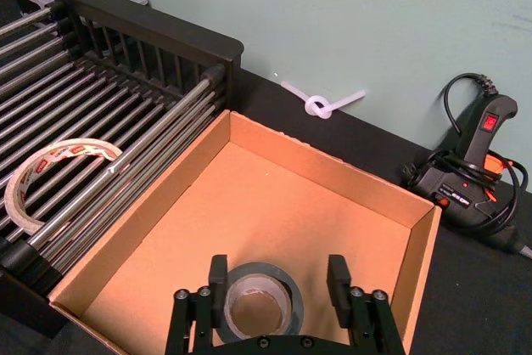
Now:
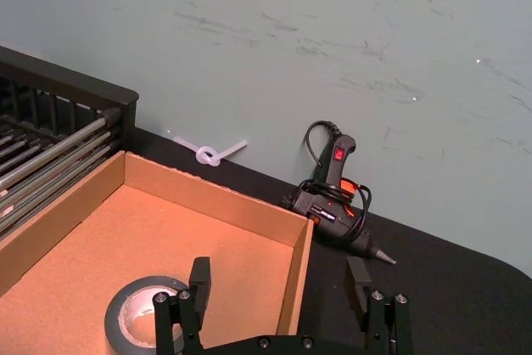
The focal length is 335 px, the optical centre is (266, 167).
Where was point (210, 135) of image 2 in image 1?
[321, 82]
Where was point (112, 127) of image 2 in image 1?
[216, 87]
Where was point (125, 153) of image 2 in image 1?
[230, 112]
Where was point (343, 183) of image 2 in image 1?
[488, 159]
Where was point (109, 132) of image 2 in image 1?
[213, 92]
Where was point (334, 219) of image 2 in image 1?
[469, 204]
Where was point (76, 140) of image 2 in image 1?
[183, 107]
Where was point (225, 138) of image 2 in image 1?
[339, 86]
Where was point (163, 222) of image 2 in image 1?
[268, 189]
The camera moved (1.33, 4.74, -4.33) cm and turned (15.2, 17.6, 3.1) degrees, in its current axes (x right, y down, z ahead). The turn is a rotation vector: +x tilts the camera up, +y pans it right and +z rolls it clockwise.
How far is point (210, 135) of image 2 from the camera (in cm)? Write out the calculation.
Match in image 1: (321, 82)
Lens distortion: small
Without the rotation = (321, 82) rotated by (-15.2, -17.6, -3.1) degrees = (214, 173)
Disparity in y = 173 - 135 = 38 px
Pixels from centre = 173 - 167 = 6 px
Depth = (focal length · move down - pixels from centre · move ahead) / disparity = (335 · 4.74 - 6 · (-4.33)) / 38 = (1587.9 - (-25.98)) / 38 = 1613.88 / 38 = 42.5 cm
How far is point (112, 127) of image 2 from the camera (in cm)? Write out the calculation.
Match in image 1: (216, 87)
Lens distortion: small
Without the rotation = (216, 87) rotated by (-15.2, -17.6, -3.1) degrees = (102, 181)
Disparity in y = 181 - 127 = 54 px
Pixels from centre = 181 - 167 = 14 px
Depth = (focal length · move down - pixels from centre · move ahead) / disparity = (335 · 4.74 - 14 · (-4.33)) / 54 = (1587.9 - (-60.62)) / 54 = 1648.52 / 54 = 30.5 cm
